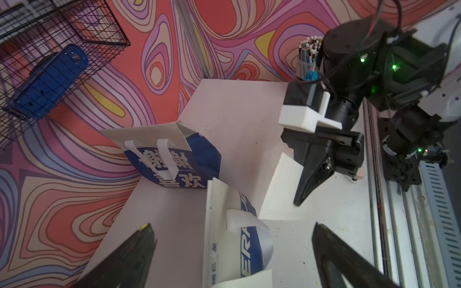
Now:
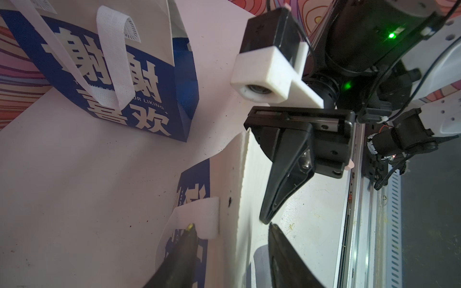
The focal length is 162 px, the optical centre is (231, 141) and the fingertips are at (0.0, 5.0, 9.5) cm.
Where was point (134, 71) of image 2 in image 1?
[176, 158]
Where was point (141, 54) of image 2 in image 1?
[177, 150]
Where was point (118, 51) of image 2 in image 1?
[166, 153]
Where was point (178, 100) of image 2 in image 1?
[203, 163]
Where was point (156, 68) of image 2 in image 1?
[184, 154]
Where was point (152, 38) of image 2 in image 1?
[178, 143]
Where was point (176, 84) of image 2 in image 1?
[197, 157]
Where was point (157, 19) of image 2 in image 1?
[178, 136]
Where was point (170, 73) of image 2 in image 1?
[191, 154]
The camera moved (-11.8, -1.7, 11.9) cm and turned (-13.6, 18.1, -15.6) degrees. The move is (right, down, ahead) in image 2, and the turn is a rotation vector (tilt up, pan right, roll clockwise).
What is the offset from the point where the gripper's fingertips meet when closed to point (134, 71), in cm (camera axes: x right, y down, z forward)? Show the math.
In image 1: (176, 158)
Lens distortion: small
Without the rotation = (176, 158) rotated by (13.6, -18.1, 15.6) degrees = (111, 92)
Shift in x = 111 - 134 = -23 px
Pixels from centre = 111 - 231 = -120 px
Depth = (focal length * move right - pixels from centre * move ahead) / shift = (162 * (-11.8) - (-120) * 11.9) / (-23) = (-1911.6 - (-1428)) / (-23) = -483.6 / (-23) = 21.0 cm
Right of the camera ~ -12.6 cm
Down from the camera ~ -8.5 cm
From the fingertips = (right, down, depth) - fingertips = (-12.6, -8.5, 21.0) - (0.0, 5.0, 9.5) = (-12.6, -13.5, 11.5) cm
Would the fingertips close on that exact spot? no
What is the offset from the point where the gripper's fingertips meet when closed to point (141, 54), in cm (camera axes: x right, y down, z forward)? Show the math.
In image 1: (177, 150)
Lens distortion: small, but non-square pixels can throw off triangulation
Depth by eye ~ 18.5 cm
Right of the camera ~ -10.4 cm
Down from the camera ~ -9.3 cm
From the fingertips = (right, down, depth) - fingertips = (-10.4, -9.3, 18.5) - (0.0, 5.0, 9.5) = (-10.4, -14.3, 9.0) cm
Would the fingertips close on that exact spot? no
